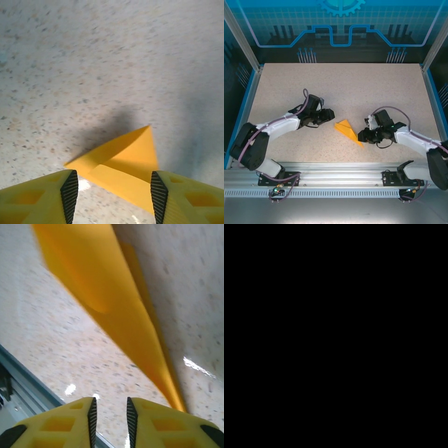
Prompt: What depth would a depth sensor at the camera report for the paper located at 108,303? A rough figure will do.
Response: 6 inches

Prompt: If I'm looking through this camera, how far away is the point at 120,286? A rough figure will do.
Response: 5 inches

Prompt: Which object, the point at 218,426 or the point at 16,282, has more distance to the camera?
Response: the point at 16,282

